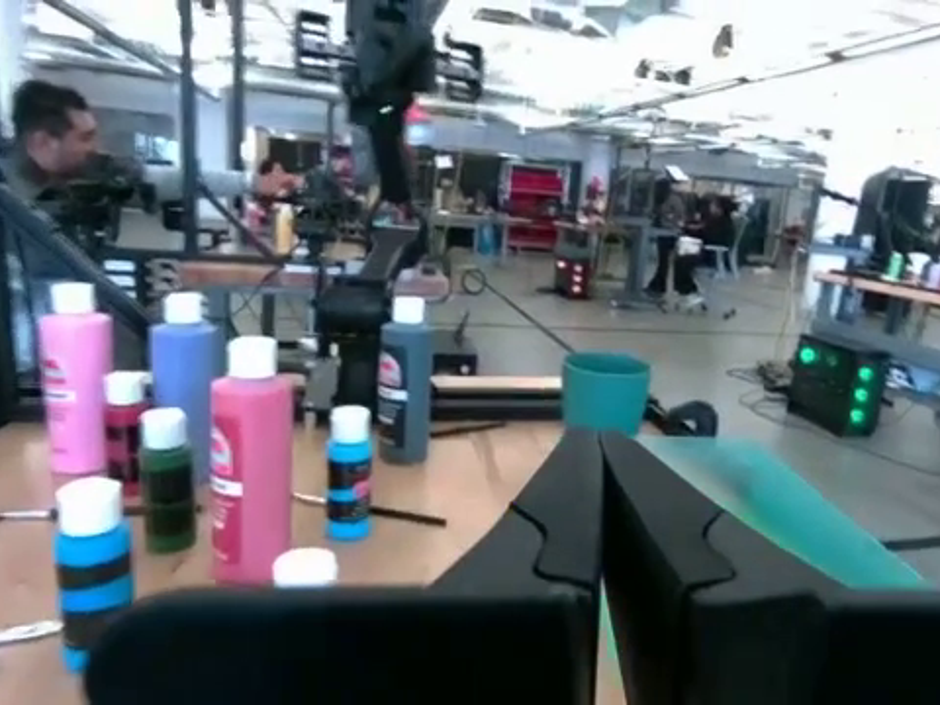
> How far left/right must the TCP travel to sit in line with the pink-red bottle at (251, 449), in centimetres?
Maybe 19.3 cm to the left.
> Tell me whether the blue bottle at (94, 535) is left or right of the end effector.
Left, as far as I can tell.
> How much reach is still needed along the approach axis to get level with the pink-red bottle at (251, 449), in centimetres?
25.3 cm.
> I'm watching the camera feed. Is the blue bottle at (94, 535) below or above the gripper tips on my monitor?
The blue bottle at (94, 535) appears below the gripper tips in the photo.
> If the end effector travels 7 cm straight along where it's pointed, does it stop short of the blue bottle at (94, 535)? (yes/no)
Yes
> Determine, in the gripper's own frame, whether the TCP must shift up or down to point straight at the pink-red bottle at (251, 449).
Move the gripper down.
